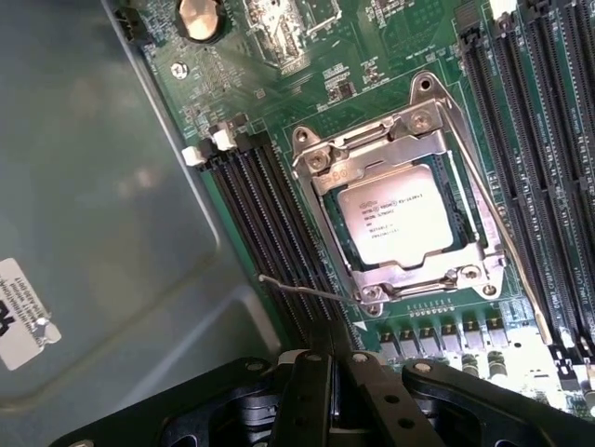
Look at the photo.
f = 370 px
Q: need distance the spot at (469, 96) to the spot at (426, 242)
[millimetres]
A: 61
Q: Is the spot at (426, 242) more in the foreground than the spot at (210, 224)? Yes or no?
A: Yes
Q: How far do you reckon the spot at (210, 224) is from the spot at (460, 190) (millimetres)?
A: 124
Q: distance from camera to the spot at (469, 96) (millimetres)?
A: 138
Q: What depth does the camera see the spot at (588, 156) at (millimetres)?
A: 130
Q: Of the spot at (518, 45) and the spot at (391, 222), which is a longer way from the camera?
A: spot at (391, 222)
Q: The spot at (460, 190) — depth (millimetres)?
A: 149
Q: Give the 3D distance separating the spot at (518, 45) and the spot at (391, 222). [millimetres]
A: 78
